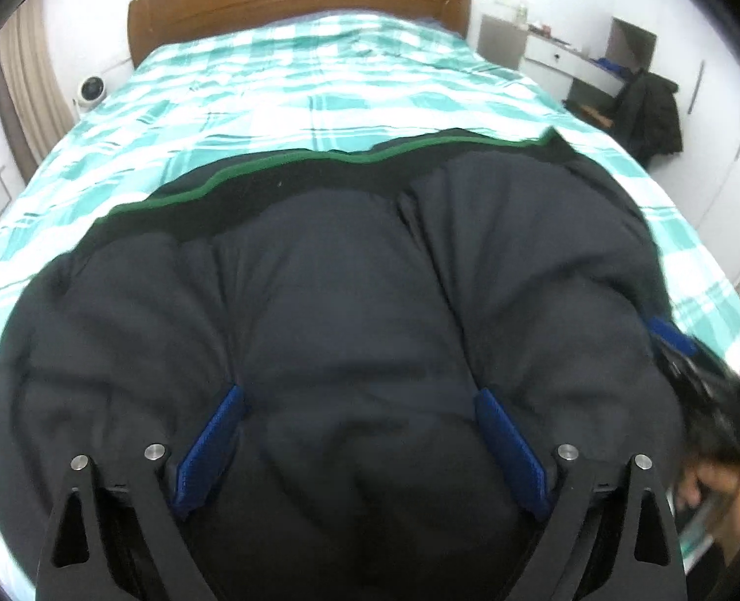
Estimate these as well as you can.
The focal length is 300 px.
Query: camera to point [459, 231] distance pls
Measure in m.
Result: 0.131 meters
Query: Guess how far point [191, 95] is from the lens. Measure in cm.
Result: 46.0 centimeters
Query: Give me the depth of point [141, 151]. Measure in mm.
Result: 302 millimeters
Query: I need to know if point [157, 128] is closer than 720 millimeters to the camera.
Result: yes
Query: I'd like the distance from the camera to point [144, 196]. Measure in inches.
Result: 8.7 inches
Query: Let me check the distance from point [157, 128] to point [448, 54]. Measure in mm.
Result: 1001 millimeters
